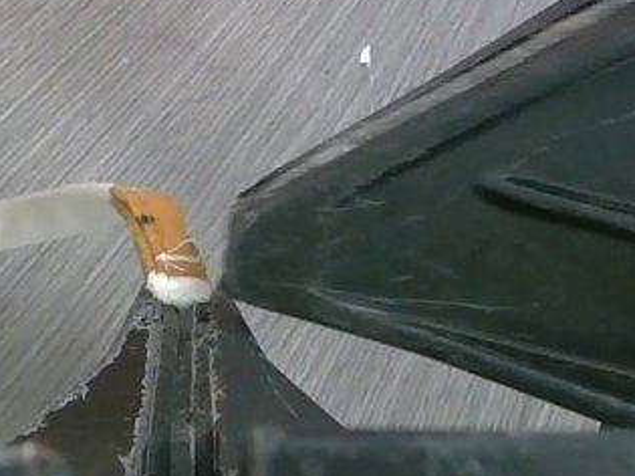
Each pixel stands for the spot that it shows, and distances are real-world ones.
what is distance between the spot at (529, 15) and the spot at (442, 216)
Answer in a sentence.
The spot at (529, 15) and the spot at (442, 216) sit about 14.2 in from each other.
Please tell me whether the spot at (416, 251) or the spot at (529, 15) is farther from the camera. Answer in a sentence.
Between the spot at (416, 251) and the spot at (529, 15), the one lying at greater depth is the spot at (529, 15).
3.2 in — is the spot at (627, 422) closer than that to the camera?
no
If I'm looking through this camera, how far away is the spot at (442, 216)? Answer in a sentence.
Looking through the camera, the spot at (442, 216) is about 4.5 in away.
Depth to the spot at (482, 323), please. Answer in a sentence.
The camera sees the spot at (482, 323) at a depth of 4.6 in.
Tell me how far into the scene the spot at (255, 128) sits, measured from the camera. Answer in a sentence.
The range from the camera to the spot at (255, 128) is 12.1 in.
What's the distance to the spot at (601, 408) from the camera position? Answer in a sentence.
The spot at (601, 408) appears at a camera distance of 4.6 in.
